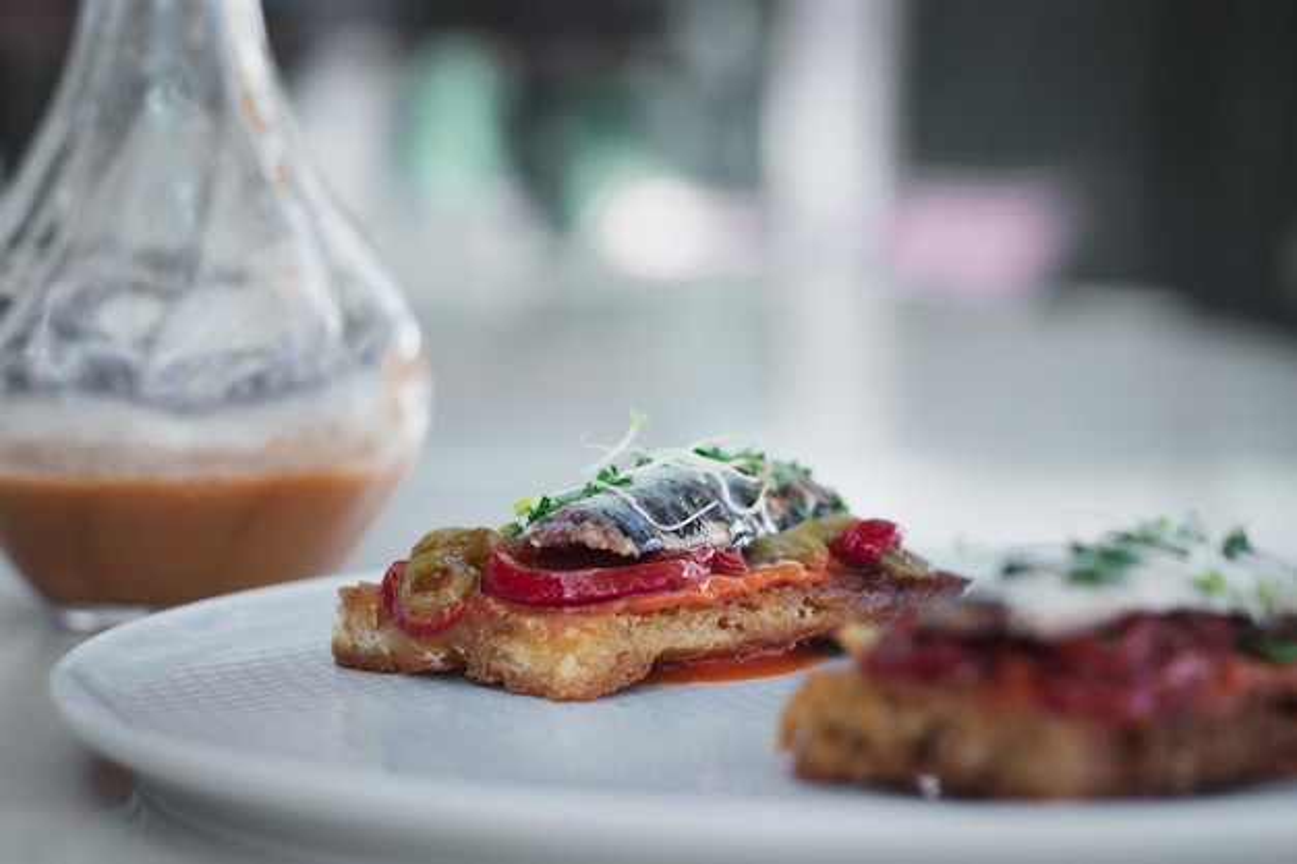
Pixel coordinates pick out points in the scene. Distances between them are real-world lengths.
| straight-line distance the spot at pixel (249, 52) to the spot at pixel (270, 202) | 3.1 cm |
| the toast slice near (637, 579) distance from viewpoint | 49.1 cm |
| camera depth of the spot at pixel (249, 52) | 58.1 cm |
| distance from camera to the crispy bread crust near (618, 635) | 47.9 cm |
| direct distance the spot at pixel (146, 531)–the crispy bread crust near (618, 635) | 11.1 cm |
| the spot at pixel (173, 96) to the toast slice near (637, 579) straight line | 15.4 cm |
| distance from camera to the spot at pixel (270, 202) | 57.6 cm |
